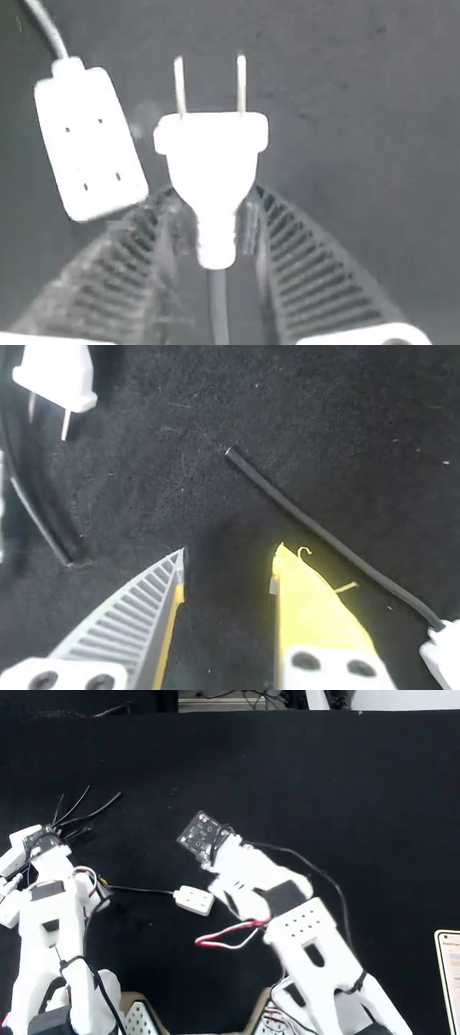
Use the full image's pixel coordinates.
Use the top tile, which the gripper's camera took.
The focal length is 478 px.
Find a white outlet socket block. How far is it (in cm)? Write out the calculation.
Position in the image: (88, 141)
Opposite edges: (60, 59), (111, 212)
Size in the image = √((111 − 60)² + (212 − 59)²) = 161 px
Actual size ≈ 6.1 cm
Depth = focal length × actual size / size in the image = 478 × 6.1 / 161 = 18.1 cm
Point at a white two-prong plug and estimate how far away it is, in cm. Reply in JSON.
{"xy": [211, 147], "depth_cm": 11.7}
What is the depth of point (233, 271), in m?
0.202
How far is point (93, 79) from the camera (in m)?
0.180
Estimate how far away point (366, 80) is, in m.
0.226
